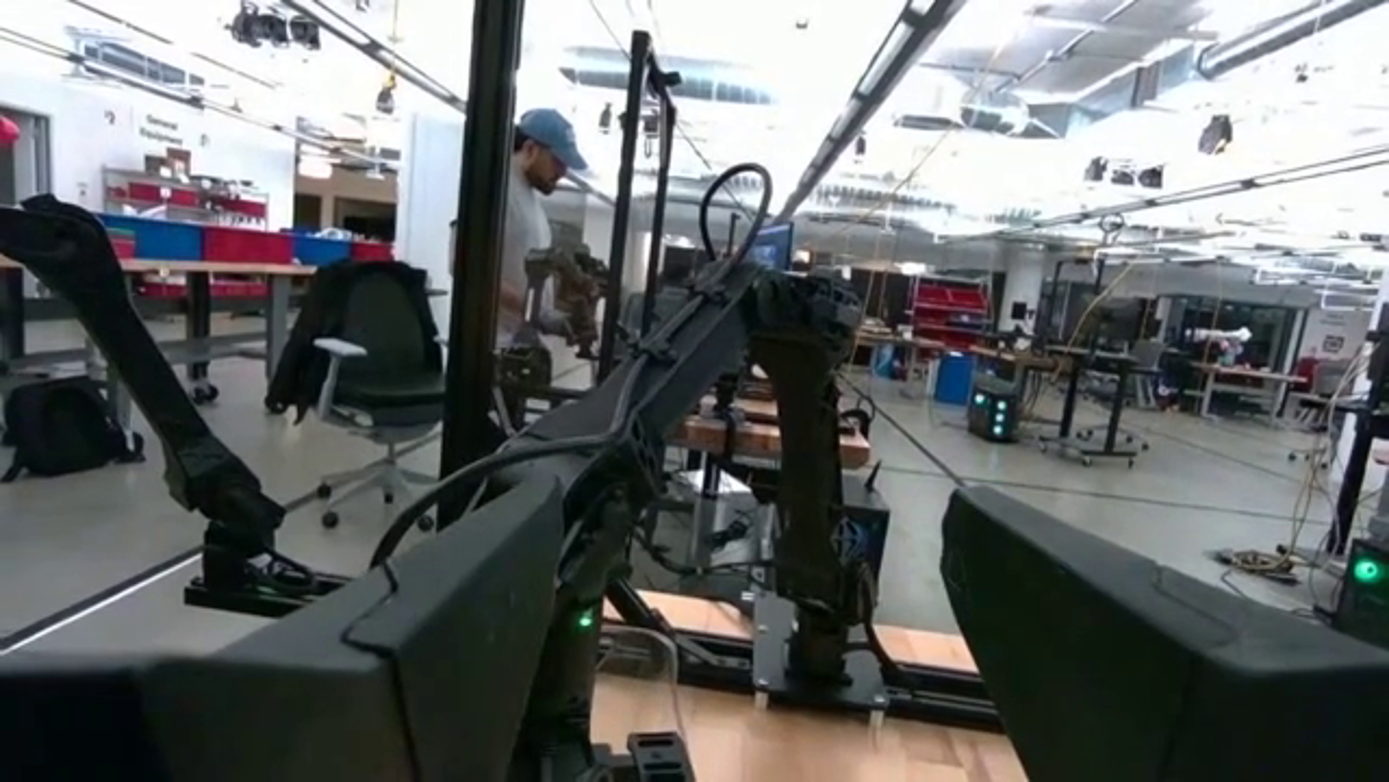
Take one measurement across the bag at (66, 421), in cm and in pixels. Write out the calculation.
Physical size ≈ 42.6 cm
Opposite edges: (61, 378), (72, 471)
Size in pixels = √((72 − 61)² + (471 − 378)²) = 94 px
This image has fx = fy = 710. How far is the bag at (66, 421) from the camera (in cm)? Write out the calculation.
Depth = focal length × physical size ÷ size in pixels = 710 × 42.6 ÷ 94 = 321.8 cm
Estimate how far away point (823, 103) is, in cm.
488.8
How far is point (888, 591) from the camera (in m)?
2.931
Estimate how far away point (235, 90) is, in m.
4.967
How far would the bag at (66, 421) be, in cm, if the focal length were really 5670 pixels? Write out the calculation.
Depth = focal length × physical size ÷ size in pixels = 5670 × 42.6 ÷ 94 = 2569.6 cm
